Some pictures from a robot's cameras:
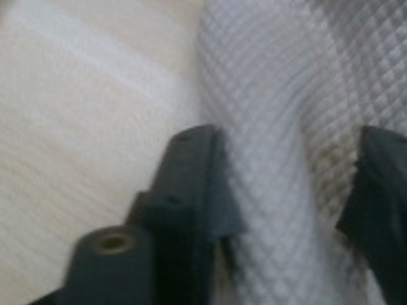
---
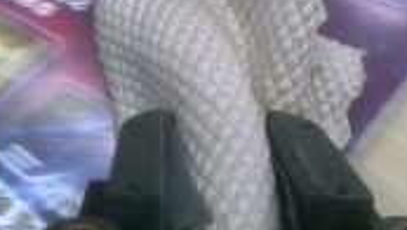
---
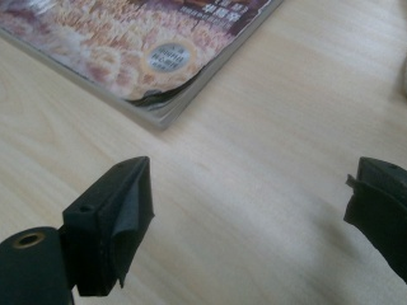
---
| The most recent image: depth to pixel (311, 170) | 12.3 cm |
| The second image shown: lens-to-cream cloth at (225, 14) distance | 10.3 cm |
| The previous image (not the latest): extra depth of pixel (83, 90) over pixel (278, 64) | 2.2 cm |
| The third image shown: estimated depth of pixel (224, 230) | 11.6 cm |
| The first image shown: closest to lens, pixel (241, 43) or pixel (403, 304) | pixel (403, 304) |
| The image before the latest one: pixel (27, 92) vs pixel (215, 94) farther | pixel (27, 92) |
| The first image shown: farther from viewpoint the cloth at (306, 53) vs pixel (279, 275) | the cloth at (306, 53) |
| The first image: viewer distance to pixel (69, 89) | 13.7 cm |
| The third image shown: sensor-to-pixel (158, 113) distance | 13.8 cm |
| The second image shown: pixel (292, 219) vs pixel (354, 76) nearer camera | pixel (292, 219) |
